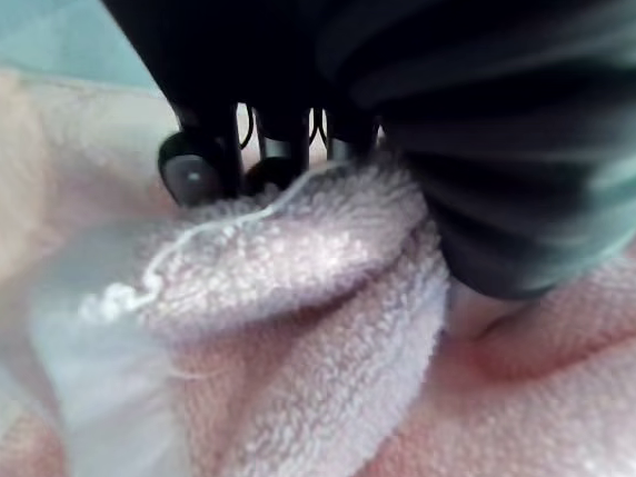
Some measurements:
How far is the surface at <83, 247> from me, looking through this camera? Measure in cm.
=> 13.0
Which is the closer of the two, the surface at <43, 446> or the surface at <620, 378>?
=> surface at <620, 378>
Find the depth of the surface at <47, 99>. Measure in cm.
=> 18.7
Tell me how far it is between the surface at <105, 123> and the surface at <43, 446>. Measure in cm.
=> 14.4
